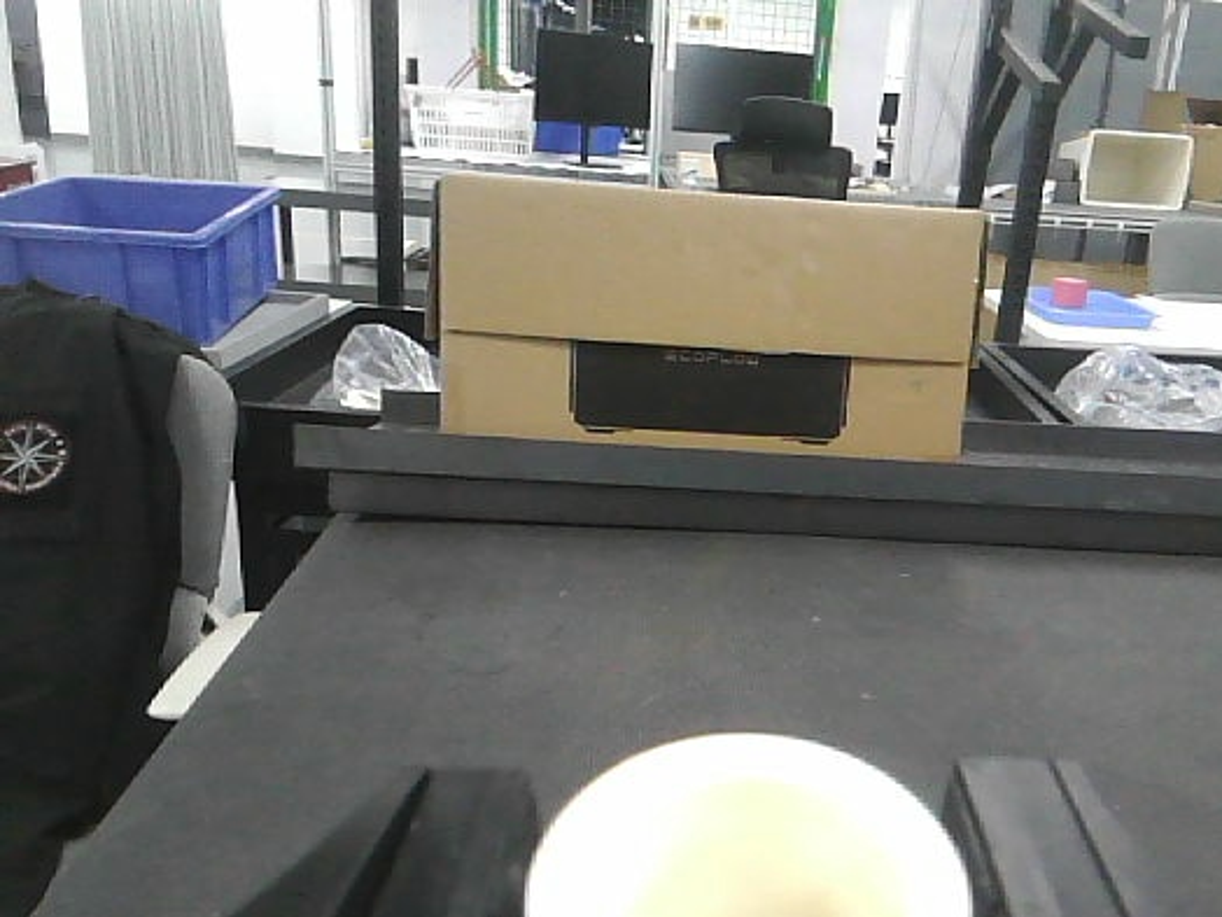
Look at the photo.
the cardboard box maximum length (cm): 45.4
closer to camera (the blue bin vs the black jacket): black jacket
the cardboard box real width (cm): 21.1
